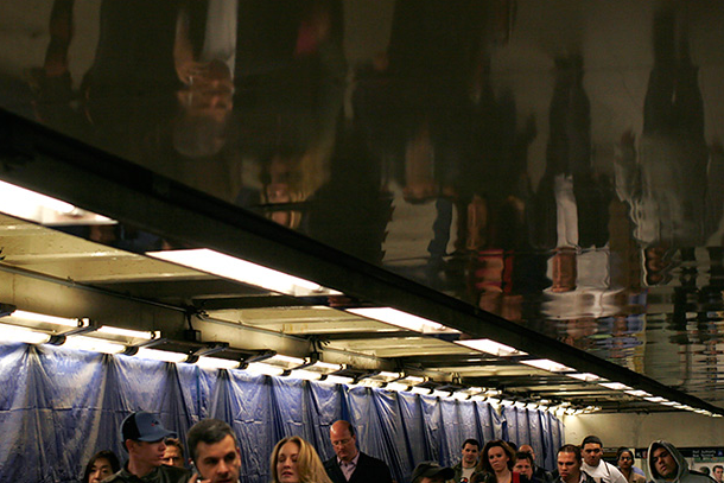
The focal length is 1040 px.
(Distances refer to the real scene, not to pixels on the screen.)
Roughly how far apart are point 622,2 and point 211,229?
2.54m

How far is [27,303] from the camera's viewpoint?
6.91 m

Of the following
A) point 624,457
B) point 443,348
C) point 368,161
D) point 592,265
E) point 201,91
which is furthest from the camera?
point 624,457

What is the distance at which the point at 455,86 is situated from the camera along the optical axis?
3.06 meters

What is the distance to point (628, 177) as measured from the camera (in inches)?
161

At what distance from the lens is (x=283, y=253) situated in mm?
5238

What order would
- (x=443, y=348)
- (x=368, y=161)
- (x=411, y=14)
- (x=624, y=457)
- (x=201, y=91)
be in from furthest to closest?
1. (x=624, y=457)
2. (x=443, y=348)
3. (x=368, y=161)
4. (x=201, y=91)
5. (x=411, y=14)

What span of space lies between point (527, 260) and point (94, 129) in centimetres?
311

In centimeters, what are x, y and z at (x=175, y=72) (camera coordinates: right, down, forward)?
(-53, -48, 292)

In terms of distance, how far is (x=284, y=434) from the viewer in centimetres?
1071

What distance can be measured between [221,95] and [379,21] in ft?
2.28

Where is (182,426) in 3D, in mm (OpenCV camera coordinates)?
(-1549, 1595, 8954)

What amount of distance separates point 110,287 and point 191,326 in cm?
129

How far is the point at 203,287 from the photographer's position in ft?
25.0

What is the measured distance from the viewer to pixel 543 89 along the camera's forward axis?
3110 millimetres

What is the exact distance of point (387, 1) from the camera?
2.50 m

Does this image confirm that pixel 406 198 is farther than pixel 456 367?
No

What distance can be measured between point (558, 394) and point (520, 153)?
1846 cm

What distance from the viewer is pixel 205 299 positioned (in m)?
8.39

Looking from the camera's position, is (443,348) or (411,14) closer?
(411,14)

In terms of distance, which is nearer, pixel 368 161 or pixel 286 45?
pixel 286 45

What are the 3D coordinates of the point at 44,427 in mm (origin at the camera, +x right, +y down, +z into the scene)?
(-2167, 1271, 7096)

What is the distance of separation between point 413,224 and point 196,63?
7.27 feet
